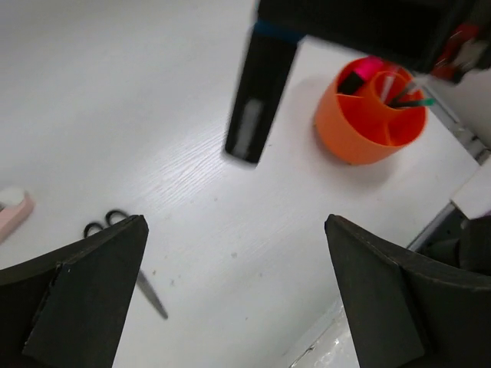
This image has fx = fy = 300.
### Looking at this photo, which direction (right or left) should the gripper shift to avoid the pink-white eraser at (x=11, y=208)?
right

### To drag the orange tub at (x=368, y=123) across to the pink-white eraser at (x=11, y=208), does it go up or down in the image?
down

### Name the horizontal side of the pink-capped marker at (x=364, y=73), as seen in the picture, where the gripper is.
left

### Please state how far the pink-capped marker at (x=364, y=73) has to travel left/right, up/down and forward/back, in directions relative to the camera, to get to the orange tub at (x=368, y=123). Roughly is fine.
right by 0 cm, down by 8 cm, back by 1 cm

